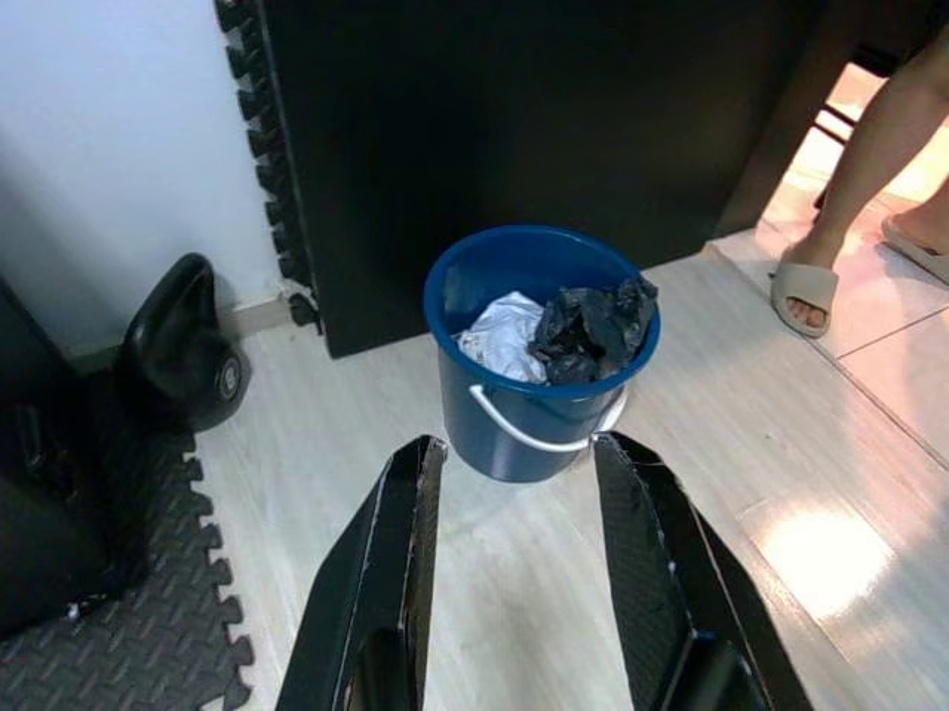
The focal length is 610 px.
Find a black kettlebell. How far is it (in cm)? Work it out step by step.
Position in the image: (180, 371)
Edges: (114, 370), (221, 333)
Size in pixels = √((221 − 114)² + (370 − 333)²) = 113 px
Real size ≈ 15.6 cm
Depth = focal length × real size ÷ size in pixels = 610 × 15.6 ÷ 113 = 84.2 cm
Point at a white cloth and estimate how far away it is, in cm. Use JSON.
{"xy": [496, 341], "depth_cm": 86.2}
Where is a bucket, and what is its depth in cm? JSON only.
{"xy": [519, 430], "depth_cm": 74.8}
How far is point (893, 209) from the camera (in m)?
1.43
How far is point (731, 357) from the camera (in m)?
1.09
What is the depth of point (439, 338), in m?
0.71
